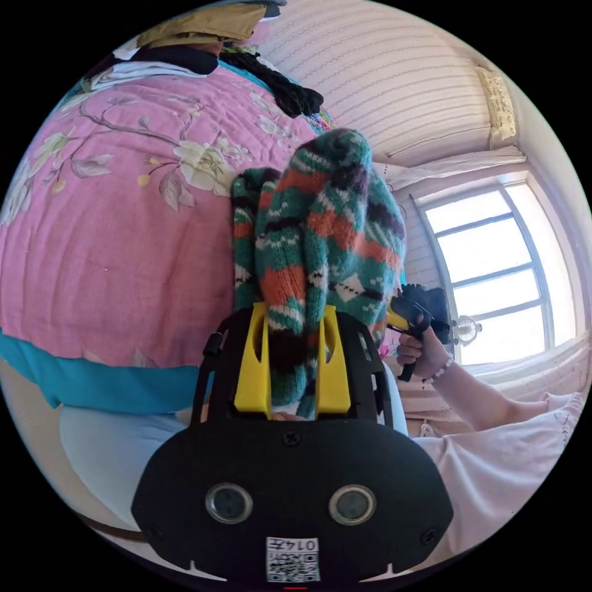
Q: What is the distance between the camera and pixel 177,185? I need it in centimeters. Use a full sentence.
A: The depth of pixel 177,185 is 12.7 cm.
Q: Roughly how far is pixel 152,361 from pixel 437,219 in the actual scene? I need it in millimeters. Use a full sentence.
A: Going straight from pixel 152,361 to pixel 437,219 covers 2489 mm.
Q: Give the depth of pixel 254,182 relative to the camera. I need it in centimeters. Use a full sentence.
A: Pixel 254,182 appears at a camera distance of 18.6 cm.
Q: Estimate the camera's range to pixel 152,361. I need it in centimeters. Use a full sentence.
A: The distance between the lens and pixel 152,361 is 10.8 cm.
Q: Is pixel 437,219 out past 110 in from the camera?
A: No.
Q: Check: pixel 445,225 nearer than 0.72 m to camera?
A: No.
